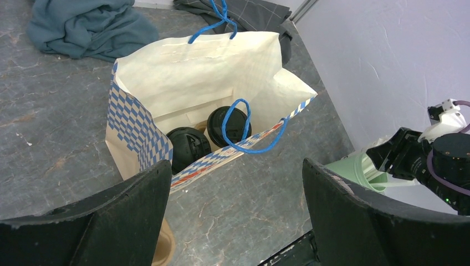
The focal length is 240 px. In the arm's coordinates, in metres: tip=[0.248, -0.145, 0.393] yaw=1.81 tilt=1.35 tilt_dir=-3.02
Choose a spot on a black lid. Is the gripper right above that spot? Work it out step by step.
Black lid: pixel (237, 120)
Going straight down, the gripper lands at: (144, 219)
Error right in the image ≈ 0.124 m
Error up in the image ≈ 0.175 m
Image right, in the arm's axes = (cos(yaw), sin(yaw)) = (cos(1.81), sin(1.81)) = (-0.237, 0.972)
Image up, in the arm's axes = (-sin(yaw), cos(yaw)) = (-0.972, -0.237)
Move = error right · image right + error up · image up = 0.124 · (-0.237, 0.972) + 0.175 · (-0.972, -0.237) = (-0.199, 0.079) m
New position = tip + move = (0.248, -0.145) + (-0.199, 0.079) = (0.049, -0.066) m
Length of the move = √((-0.199)² + 0.079²) = 0.214 m
Lined up (within 0.02 m)? 0.214 ≥ 0.02, so no
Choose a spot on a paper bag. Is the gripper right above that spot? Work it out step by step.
Paper bag: pixel (178, 80)
Going straight down, the gripper lands at: (144, 219)
Error right in the image ≈ -0.002 m
Error up in the image ≈ 0.207 m
Image right, in the arm's axes = (cos(yaw), sin(yaw)) = (cos(1.81), sin(1.81)) = (-0.237, 0.972)
Image up, in the arm's axes = (-sin(yaw), cos(yaw)) = (-0.972, -0.237)
Move = error right · image right + error up · image up = -0.002 · (-0.237, 0.972) + 0.207 · (-0.972, -0.237) = (-0.201, -0.051) m
New position = tip + move = (0.248, -0.145) + (-0.201, -0.051) = (0.047, -0.196) m
Length of the move = √((-0.201)² + (-0.051)²) = 0.207 m
Lined up (within 0.02 m)? 0.207 ≥ 0.02, so no
